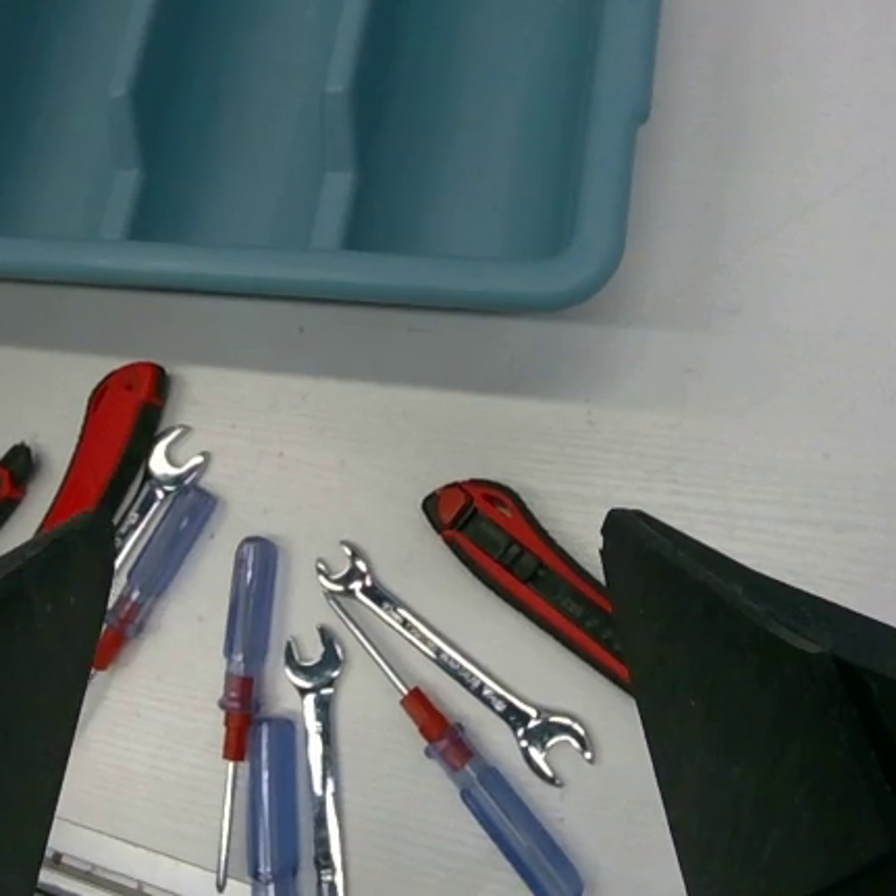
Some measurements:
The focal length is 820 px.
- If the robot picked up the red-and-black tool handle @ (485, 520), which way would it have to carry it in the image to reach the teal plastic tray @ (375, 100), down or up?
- up
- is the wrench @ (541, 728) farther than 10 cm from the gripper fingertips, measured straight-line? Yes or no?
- yes
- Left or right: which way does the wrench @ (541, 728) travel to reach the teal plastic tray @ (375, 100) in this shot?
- left
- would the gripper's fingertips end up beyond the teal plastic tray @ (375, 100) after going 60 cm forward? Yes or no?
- yes
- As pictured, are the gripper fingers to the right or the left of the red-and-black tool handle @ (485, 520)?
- left
